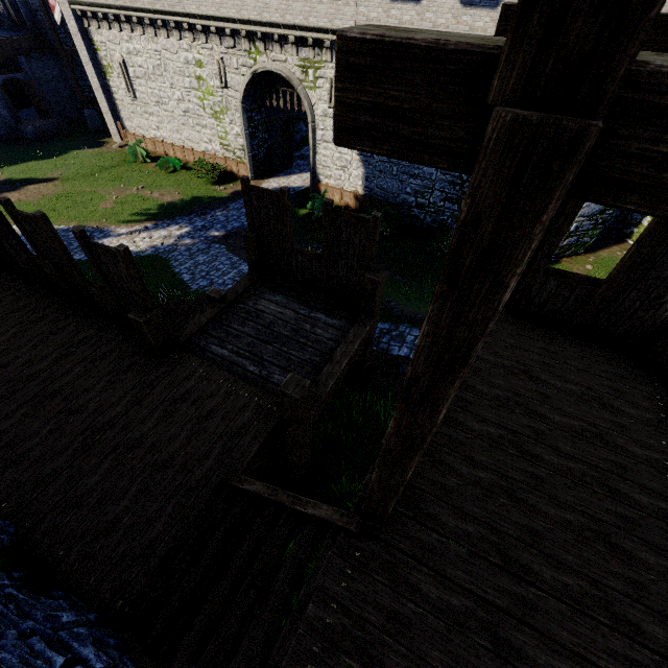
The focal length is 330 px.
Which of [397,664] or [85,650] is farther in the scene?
[85,650]

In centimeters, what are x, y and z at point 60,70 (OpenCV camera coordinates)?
(-2302, -2214, 2806)

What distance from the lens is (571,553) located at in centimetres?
335

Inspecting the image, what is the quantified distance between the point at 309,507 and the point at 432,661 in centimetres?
165

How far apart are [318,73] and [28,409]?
19.5m

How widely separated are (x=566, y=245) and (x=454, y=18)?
11726 mm

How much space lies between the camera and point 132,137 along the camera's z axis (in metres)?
26.5

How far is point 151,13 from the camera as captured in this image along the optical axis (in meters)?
19.1

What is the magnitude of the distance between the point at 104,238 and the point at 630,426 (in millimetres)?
22070

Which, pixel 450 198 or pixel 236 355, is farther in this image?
pixel 450 198

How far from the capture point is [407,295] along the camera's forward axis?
1426cm

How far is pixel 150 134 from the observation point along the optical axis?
2556cm

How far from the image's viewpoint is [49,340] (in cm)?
641

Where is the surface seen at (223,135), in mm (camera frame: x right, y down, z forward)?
(-7418, -13395, 22500)

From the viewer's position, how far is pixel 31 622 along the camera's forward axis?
3.04 metres

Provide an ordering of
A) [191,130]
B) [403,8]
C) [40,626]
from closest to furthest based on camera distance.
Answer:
[40,626]
[403,8]
[191,130]

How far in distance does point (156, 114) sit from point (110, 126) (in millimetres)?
5394

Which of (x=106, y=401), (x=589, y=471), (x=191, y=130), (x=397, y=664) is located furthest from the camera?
(x=191, y=130)

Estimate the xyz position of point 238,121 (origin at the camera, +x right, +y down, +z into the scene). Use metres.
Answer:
(-6.10, -13.56, 21.33)

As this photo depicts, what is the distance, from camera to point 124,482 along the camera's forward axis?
4.71 meters

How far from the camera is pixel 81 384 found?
5777 mm

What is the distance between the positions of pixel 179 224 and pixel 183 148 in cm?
949

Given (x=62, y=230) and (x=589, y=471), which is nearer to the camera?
(x=589, y=471)
